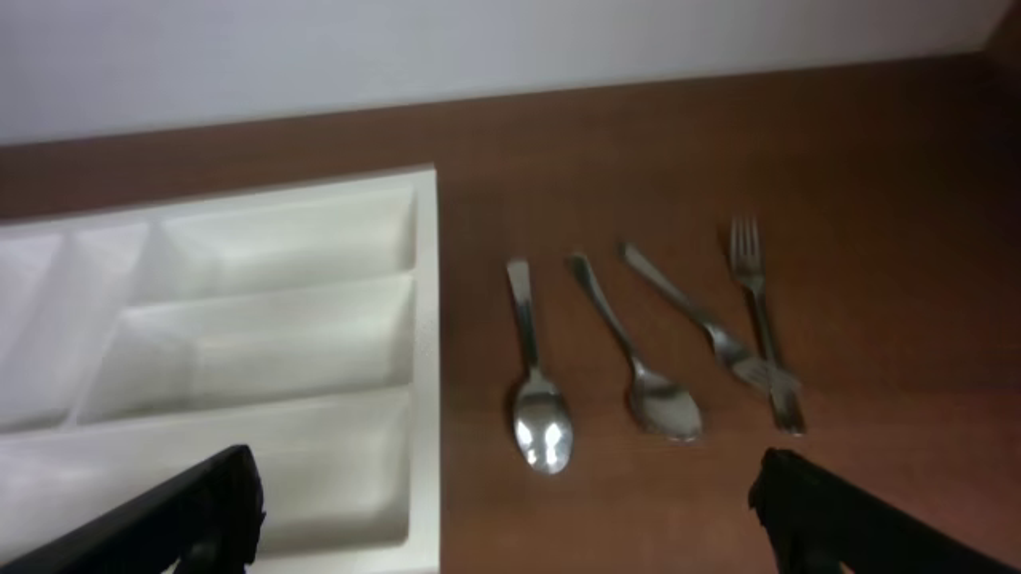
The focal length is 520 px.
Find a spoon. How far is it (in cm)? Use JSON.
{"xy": [664, 407], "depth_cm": 34.9}
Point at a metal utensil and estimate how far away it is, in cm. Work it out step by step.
Position in the image: (745, 365)
Endpoints: (625, 261), (771, 382)
Span in pixels = sqrt((771 - 625)^2 + (382 - 261)^2) = 190 px
Real span ≈ 14.9 cm
Depth = focal length * real span / span in pixels = 520 * 14.9 / 190 = 40.8 cm
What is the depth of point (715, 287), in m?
0.431
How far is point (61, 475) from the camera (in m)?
0.370
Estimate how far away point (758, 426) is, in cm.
35.9
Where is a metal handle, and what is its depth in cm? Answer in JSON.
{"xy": [516, 265], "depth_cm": 46.2}
